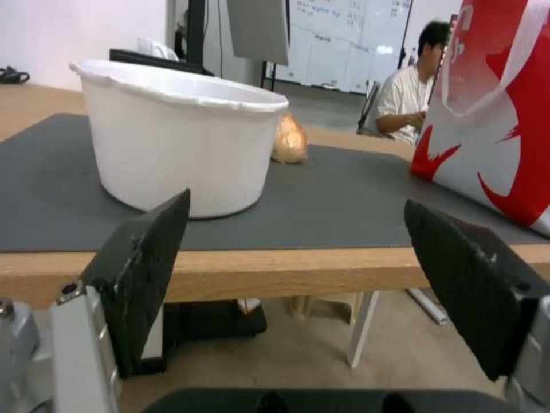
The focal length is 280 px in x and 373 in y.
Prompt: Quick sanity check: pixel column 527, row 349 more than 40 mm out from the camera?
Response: yes

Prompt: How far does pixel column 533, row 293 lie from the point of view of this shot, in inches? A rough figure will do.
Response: 3 in

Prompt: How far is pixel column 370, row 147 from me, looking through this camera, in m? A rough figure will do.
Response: 0.80 m

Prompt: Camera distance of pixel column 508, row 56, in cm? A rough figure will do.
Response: 39 cm

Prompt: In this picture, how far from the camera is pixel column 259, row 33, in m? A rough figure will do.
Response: 1.84 m

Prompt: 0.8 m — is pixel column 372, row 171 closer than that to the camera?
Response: yes

